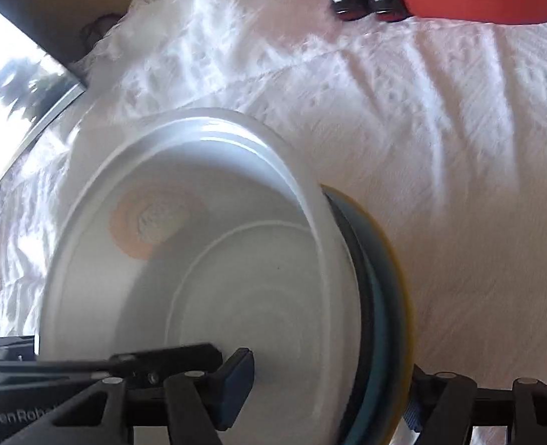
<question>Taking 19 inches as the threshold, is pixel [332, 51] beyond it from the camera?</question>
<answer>No.</answer>
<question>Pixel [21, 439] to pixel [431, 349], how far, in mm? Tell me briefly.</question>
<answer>The segment joining pixel [21, 439] and pixel [431, 349] has a length of 171 millimetres.</answer>
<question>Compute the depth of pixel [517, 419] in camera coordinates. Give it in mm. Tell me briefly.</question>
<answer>Along the camera's viewing axis, pixel [517, 419] is 56 millimetres out.</answer>
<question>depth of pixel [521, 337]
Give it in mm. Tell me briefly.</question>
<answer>The distance between the lens and pixel [521, 337] is 138 millimetres.</answer>
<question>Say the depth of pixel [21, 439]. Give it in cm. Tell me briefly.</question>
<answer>The range from the camera to pixel [21, 439] is 5.1 centimetres.</answer>
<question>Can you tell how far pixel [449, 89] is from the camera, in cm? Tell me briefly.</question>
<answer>From the lens, pixel [449, 89] is about 21.0 centimetres away.</answer>
